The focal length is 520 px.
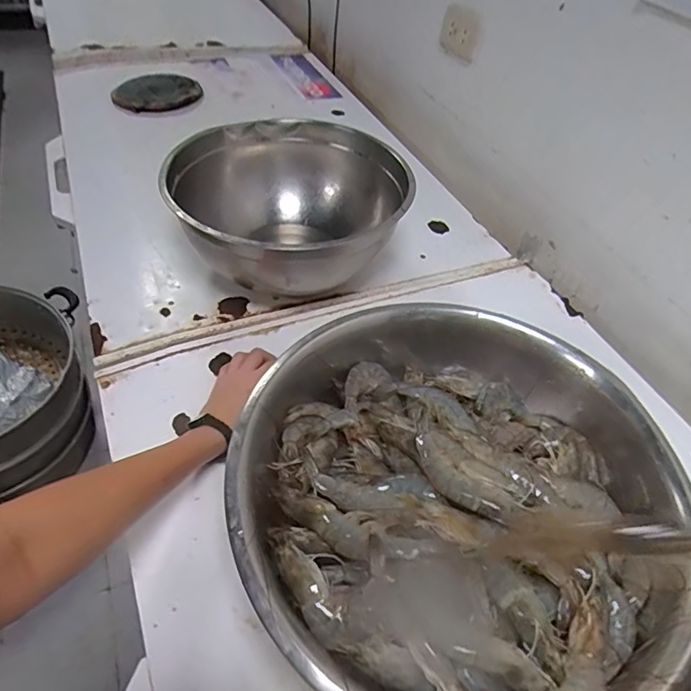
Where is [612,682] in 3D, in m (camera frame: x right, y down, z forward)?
(0.180, 0.227, 0.347)

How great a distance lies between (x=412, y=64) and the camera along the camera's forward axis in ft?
4.37

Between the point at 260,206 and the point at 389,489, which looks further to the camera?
the point at 260,206

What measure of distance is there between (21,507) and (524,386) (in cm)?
46.1

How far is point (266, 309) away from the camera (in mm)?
728

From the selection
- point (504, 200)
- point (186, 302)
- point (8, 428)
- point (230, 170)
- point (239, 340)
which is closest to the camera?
point (239, 340)

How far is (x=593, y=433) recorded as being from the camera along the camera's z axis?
511 millimetres

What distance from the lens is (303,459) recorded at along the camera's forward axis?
1.466 feet

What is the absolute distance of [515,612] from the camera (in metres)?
0.35

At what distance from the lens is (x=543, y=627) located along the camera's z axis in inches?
13.67

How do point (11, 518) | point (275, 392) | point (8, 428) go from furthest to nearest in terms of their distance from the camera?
1. point (8, 428)
2. point (275, 392)
3. point (11, 518)

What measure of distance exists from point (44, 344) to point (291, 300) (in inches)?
45.68

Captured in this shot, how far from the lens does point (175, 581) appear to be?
0.47 metres

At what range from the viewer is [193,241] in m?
0.69

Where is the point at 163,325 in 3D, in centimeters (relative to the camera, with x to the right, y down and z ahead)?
(-24.5, -2.7, 69.5)

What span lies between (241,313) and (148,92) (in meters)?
0.91

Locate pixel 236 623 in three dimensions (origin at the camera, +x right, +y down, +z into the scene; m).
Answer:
(-0.095, 0.242, 0.450)

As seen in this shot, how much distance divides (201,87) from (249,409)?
1.23m

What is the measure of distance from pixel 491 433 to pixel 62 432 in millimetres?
1150

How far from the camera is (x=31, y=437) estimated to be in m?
1.23

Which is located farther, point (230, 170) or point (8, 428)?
point (8, 428)

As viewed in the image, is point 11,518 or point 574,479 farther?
point 574,479

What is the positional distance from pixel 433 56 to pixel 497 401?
1.01 m
